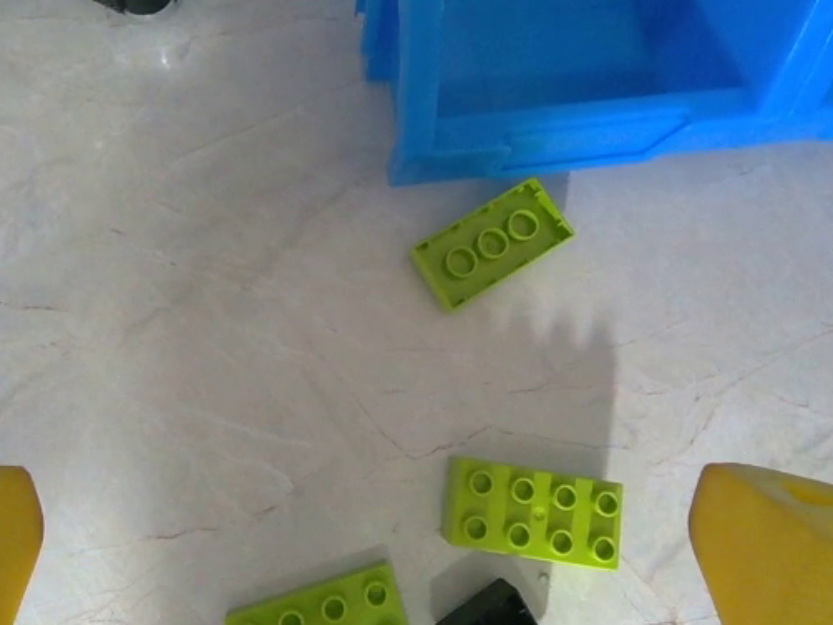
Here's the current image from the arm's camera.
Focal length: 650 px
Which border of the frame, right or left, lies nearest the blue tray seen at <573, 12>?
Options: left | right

right

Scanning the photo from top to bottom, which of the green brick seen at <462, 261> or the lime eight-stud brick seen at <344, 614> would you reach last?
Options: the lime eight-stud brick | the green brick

the lime eight-stud brick

